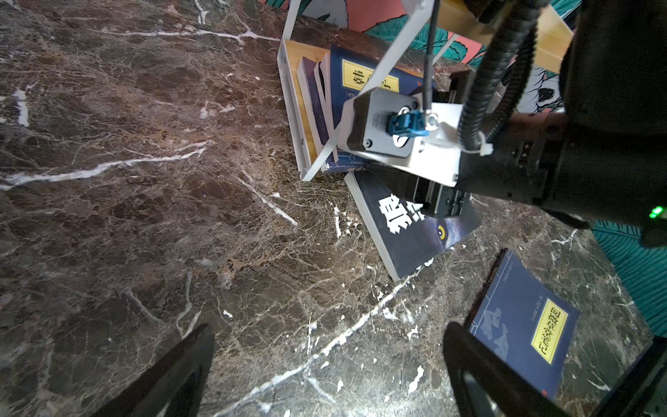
Between the spot at pixel (506, 389) and the spot at pixel (525, 195), the one that comes first in depth is the spot at pixel (506, 389).
From the camera's viewpoint, the closer of the spot at pixel (70, 152) and the spot at pixel (288, 104) is the spot at pixel (70, 152).
The distance between the lens and the spot at pixel (340, 52) is 280mm.
From where the picture was taken, the spot at pixel (273, 277) is about 243mm away.
The spot at pixel (290, 228) is at a depth of 271mm.
The distance of the spot at pixel (290, 228) from the spot at pixel (70, 152) is about 214mm.
